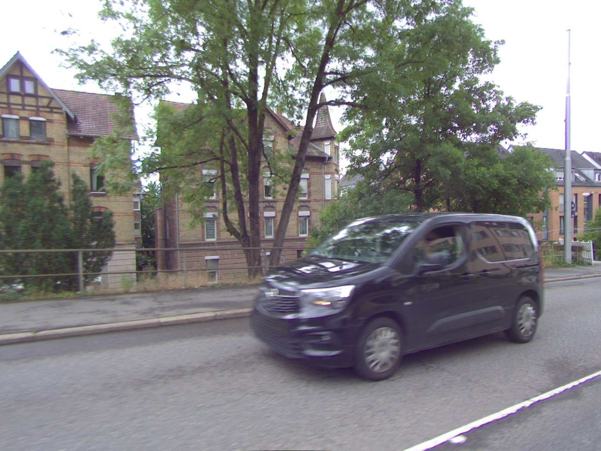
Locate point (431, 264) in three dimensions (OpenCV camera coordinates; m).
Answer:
(1.51, 0.43, 4.30)

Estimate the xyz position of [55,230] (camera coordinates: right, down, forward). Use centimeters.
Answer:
(-505, 10, 752)

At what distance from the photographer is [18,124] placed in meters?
23.0

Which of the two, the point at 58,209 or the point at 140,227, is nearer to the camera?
the point at 58,209

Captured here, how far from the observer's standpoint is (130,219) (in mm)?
26370

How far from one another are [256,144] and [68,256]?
23.5ft

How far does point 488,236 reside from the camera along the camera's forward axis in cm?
494

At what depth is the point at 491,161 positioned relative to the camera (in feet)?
56.2

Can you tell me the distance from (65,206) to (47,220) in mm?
630

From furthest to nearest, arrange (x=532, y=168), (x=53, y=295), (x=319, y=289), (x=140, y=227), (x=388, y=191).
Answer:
(x=140, y=227) → (x=532, y=168) → (x=388, y=191) → (x=53, y=295) → (x=319, y=289)

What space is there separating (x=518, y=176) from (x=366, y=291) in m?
15.7

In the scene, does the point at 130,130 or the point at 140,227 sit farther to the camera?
the point at 140,227

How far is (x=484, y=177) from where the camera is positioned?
14191 mm

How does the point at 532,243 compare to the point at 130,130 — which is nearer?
the point at 532,243

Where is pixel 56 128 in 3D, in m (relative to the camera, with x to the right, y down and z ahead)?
(-16.08, -6.14, 24.02)

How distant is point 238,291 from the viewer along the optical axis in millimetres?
7985

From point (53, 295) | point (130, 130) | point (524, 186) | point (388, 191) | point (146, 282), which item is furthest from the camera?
point (524, 186)

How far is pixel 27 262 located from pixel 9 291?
2.38 ft

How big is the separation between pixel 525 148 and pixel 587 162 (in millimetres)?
51200

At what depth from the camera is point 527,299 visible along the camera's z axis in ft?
17.7

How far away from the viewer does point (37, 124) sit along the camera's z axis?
2719cm

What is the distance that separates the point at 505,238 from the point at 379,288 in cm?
314

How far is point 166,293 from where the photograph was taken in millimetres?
7444
